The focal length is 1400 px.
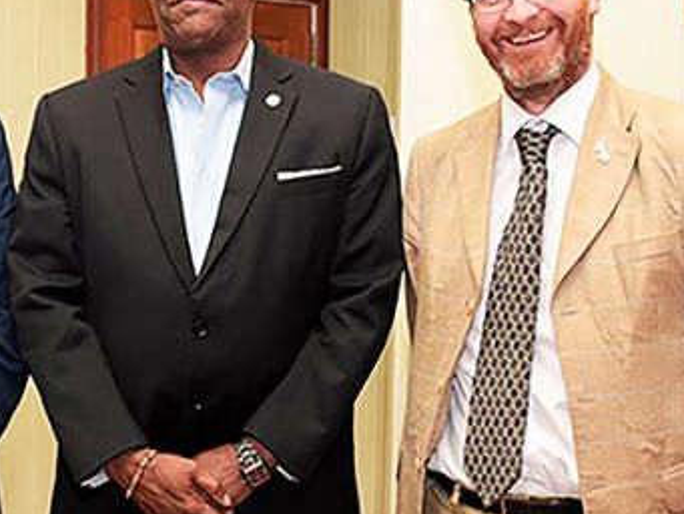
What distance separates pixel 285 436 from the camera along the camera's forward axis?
2.14 meters

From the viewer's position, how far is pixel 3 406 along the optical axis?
2.25 metres

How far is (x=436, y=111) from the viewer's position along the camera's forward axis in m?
3.10

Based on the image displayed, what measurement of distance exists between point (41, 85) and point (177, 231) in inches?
96.7

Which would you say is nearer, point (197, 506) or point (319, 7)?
point (197, 506)

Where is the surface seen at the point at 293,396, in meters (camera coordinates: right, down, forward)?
(-0.07, 0.22, 2.16)

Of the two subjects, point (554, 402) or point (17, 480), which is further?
point (17, 480)

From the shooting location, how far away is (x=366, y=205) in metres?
2.25

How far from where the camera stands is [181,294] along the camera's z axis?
85.0 inches

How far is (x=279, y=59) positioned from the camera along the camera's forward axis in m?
2.32

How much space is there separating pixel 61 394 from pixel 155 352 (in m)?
0.16

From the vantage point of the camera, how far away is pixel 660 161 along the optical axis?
2.02 m

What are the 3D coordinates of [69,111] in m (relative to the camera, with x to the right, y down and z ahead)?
(-0.45, -0.24, 2.28)

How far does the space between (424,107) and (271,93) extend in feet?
2.92

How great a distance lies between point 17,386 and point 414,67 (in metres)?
1.25

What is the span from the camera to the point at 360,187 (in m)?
2.25

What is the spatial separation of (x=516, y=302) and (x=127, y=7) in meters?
2.93

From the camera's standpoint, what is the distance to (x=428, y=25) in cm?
309

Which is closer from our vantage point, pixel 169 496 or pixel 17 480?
pixel 169 496

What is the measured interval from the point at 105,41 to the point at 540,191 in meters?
2.82

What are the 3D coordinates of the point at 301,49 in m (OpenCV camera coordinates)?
(-0.15, -0.75, 5.12)
